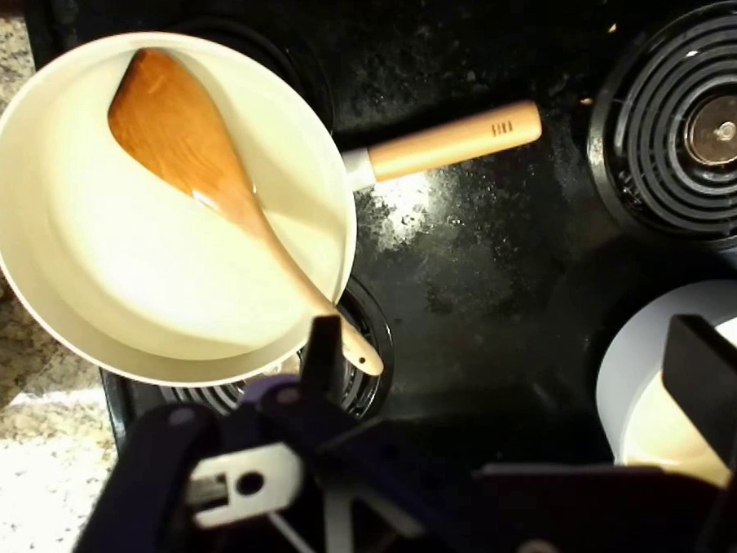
Depth order question: does point (493,108) come after point (295,444) going away from the camera?
=> Yes
So how far away from us is point (148,391) in this picture? A rough figure will do.
=> Around 61 cm
What distance is point (176,526) from the camera at? A rough figure will do.
=> Around 8 cm
depth check: point (199,467) vs point (709,225), which is farther
=> Point (709,225)
What's the distance to point (713,123) from the camera position? A rough figure will do.
=> Around 51 cm
